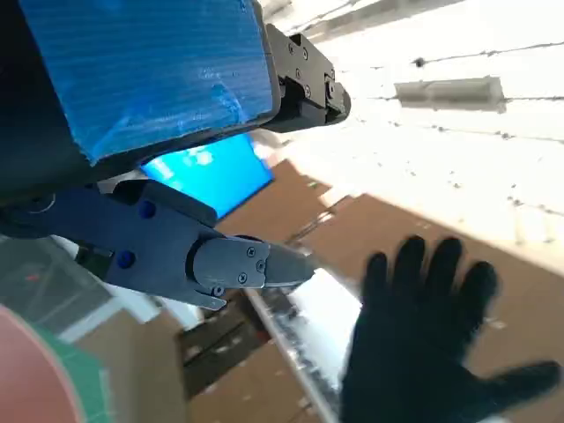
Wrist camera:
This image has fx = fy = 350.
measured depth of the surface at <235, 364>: 8.4 feet
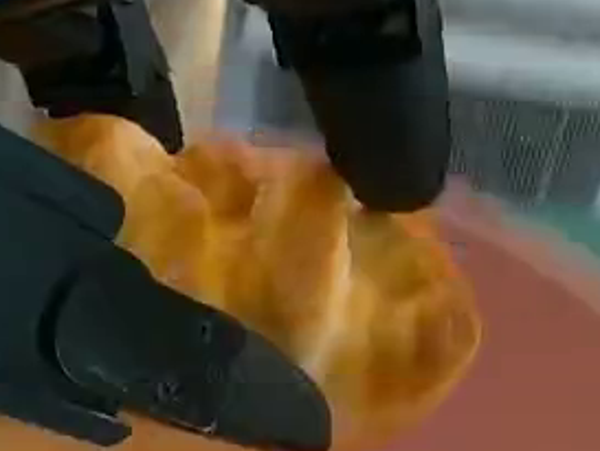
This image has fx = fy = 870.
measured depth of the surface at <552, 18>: 2.8 feet
